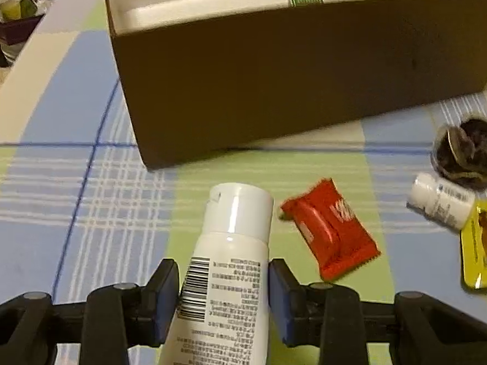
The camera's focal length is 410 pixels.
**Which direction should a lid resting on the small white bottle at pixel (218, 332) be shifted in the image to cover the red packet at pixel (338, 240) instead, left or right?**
Right

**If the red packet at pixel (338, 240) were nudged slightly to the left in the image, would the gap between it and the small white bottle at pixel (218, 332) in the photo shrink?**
Yes

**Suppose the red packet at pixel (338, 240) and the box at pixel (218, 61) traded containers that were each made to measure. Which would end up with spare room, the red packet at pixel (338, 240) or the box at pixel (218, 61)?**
The red packet

